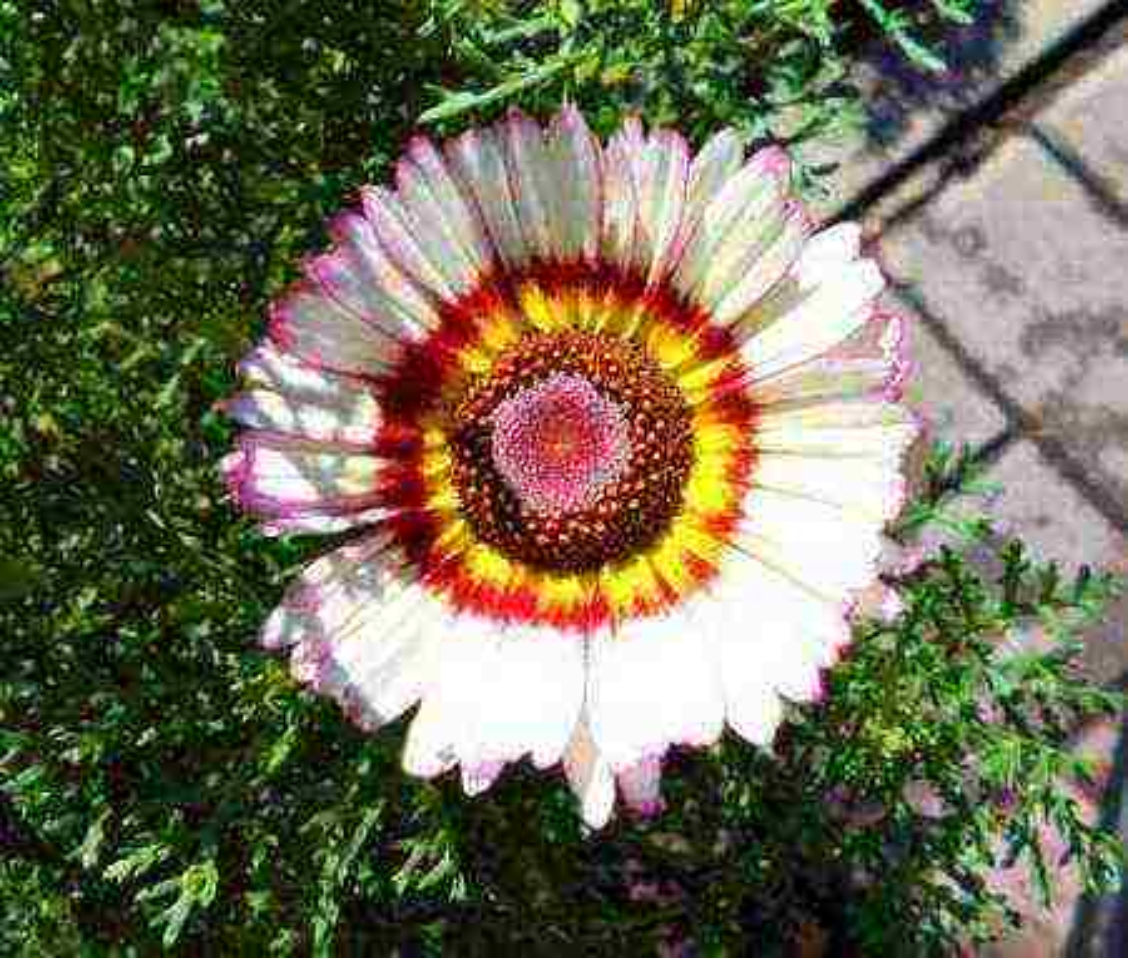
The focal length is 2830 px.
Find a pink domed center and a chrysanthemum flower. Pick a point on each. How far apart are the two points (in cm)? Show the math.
Pink domed center: pixel (560, 445), depth ≈ 25.8 cm
Chrysanthemum flower: pixel (577, 450), depth ≈ 25.9 cm
Difference in the image plane ≈ 0.2 cm
Depth difference = 25.9 - 25.8 = 0.1 cm
Total distance = √(difference in the image plane² + depth difference²) = √(0.2² + 0.1²) = 0.2 cm
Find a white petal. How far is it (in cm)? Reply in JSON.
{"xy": [770, 645], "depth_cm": 23.8}
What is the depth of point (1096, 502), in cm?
38.1
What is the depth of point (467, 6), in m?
0.278
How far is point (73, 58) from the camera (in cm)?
27.3
